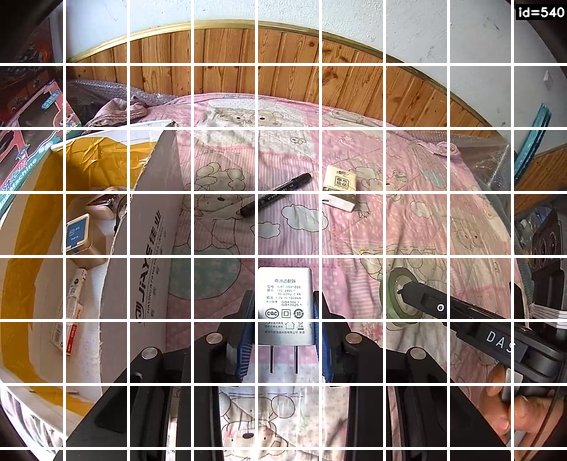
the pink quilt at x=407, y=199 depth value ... 38.5 cm.
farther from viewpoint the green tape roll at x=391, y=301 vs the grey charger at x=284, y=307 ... The green tape roll.
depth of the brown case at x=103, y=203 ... 23.4 cm.
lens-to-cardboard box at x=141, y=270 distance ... 14.6 cm.
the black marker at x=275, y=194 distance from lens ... 30.7 cm.
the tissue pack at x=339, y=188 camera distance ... 31.8 cm.
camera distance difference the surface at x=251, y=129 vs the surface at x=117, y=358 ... 32.4 cm.
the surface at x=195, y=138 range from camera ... 36.7 cm.
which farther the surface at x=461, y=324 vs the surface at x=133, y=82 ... The surface at x=133, y=82.
